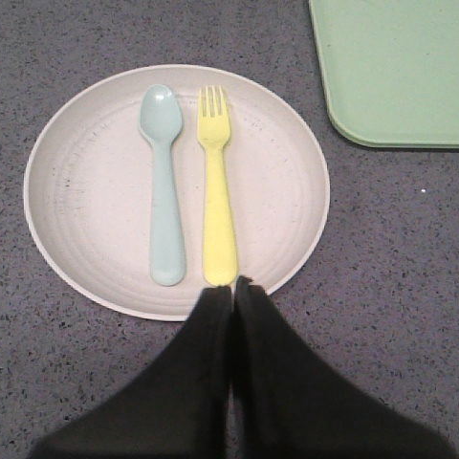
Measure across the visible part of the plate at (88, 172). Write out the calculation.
Physical size: about 19.8 cm
Opposite edges: (31, 233), (319, 145)
Size in the image = sqrt((319 - 31)^2 + (233 - 145)^2) = 301 px
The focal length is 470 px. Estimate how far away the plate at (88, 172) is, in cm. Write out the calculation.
Distance = focal length * physical size / size in the image = 470 * 19.8 / 301 = 30.9 cm
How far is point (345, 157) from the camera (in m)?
0.366
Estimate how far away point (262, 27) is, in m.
0.431
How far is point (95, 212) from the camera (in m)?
0.323
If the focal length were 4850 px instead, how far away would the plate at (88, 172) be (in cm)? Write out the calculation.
Distance = focal length * physical size / size in the image = 4850 * 19.8 / 301 = 319.0 cm
